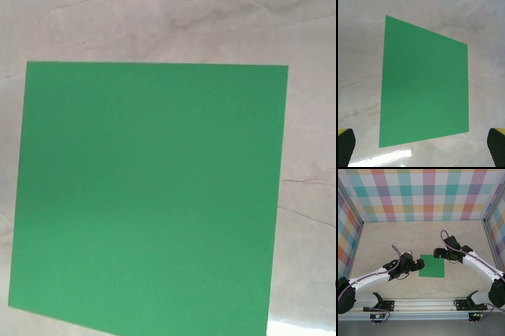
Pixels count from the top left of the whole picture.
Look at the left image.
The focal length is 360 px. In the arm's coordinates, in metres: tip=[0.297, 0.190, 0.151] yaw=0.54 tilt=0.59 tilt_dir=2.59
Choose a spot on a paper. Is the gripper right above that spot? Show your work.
Paper: pixel (147, 196)
Going straight down, the gripper lands at: (228, 200)
Gap right in the image: about -0.054 m
Gap up in the image: about 0.002 m
Image right, in the arm's axes = (cos(yaw), sin(yaw)) = (cos(0.54), sin(0.54)) = (0.858, 0.514)
Image up, in the arm's axes = (-sin(yaw), cos(yaw)) = (-0.514, 0.858)
Move = gap right * image right + gap up * image up = -0.054 * (0.858, 0.514) + 0.002 * (-0.514, 0.858) = (-0.047, -0.026) m
New position = tip + move = (0.297, 0.190) + (-0.047, -0.026) = (0.250, 0.164) m
Length of the move = sqrt((-0.047)^2 + (-0.026)^2) = 0.054 m
Lined up (within 0.02 m)? 0.054 >= 0.02, so no
